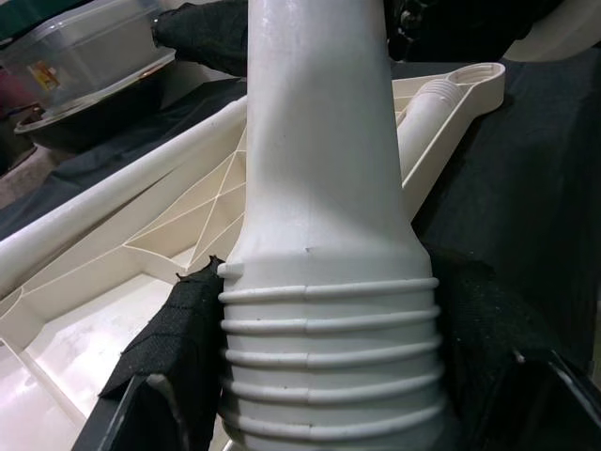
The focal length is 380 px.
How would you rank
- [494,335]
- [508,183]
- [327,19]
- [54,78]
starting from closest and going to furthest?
[494,335] < [327,19] < [508,183] < [54,78]

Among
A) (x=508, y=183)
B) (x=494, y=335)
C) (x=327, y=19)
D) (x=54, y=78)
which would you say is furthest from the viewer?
(x=54, y=78)

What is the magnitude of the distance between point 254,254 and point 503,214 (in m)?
0.258

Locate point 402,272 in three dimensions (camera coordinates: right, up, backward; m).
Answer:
(0.019, -0.009, -0.073)

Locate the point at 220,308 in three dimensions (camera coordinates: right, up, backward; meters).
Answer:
(-0.018, -0.018, -0.082)

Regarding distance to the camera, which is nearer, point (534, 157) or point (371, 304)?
point (371, 304)

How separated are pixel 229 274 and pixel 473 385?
49 millimetres

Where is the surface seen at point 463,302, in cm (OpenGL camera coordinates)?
(3.0, -1.4, -7.1)

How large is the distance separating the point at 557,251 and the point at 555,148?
11.6 centimetres

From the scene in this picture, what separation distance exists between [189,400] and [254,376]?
0.039 feet

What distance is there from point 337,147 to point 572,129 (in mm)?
343

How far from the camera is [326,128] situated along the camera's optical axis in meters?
0.079

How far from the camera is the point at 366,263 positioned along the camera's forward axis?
7.0cm

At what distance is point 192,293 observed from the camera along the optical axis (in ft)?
0.255

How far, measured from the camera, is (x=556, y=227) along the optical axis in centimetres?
25.6

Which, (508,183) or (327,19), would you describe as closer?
(327,19)

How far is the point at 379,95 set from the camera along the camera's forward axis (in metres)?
0.085

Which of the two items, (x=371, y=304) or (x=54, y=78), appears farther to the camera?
(x=54, y=78)

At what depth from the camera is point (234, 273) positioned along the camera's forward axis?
77 mm

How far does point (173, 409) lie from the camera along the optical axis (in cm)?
6.3

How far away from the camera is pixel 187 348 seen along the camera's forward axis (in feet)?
0.218

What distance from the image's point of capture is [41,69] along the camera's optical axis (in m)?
0.777

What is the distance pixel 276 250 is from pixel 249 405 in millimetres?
29
